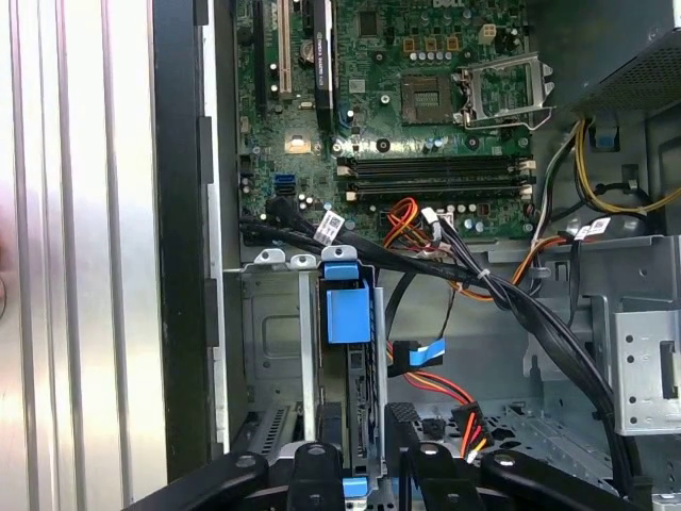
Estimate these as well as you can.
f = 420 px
Question: Looking at this photo, what's the depth of the point at (477, 329)? I need it in meters.
Answer: 0.368 m

Question: Give me the range from the camera to the disk at (348, 314). I need it in meters.
Answer: 0.209 m

Question: Give the depth of the point at (252, 464) relative to the camera. I need it in meters.
Answer: 0.105 m

Question: Work out which of the point at (197, 40) and the point at (435, 179) is closer to the camera.
Answer: The point at (197, 40)

Question: Is the point at (349, 406) or the point at (422, 318) the nearer one?
Answer: The point at (349, 406)

